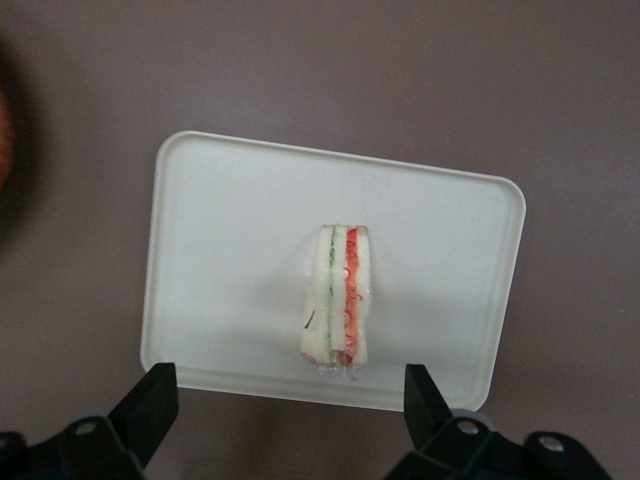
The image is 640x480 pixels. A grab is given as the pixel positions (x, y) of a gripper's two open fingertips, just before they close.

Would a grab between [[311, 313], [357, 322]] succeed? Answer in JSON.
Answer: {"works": false, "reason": "too_narrow"}

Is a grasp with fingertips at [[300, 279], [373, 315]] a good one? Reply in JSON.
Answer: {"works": true}

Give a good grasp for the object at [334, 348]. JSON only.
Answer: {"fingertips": [[301, 297], [372, 321]]}

